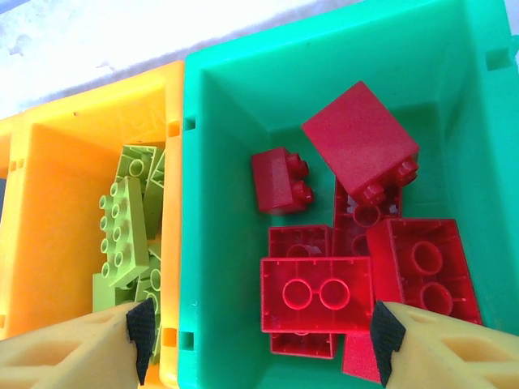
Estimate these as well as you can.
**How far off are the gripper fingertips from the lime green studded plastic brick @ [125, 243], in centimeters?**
12.7

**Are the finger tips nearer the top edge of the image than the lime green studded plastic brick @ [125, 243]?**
No.

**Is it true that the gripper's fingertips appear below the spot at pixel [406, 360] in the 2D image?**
No.

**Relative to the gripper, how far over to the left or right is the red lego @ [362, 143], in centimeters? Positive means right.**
+4.1

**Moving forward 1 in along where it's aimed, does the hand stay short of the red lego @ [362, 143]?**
Yes.

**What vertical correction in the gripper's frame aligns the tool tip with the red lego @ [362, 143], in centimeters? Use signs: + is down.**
-3.6

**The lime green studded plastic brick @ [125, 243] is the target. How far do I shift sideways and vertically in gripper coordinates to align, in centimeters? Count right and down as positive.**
[-8.1, +3.5]

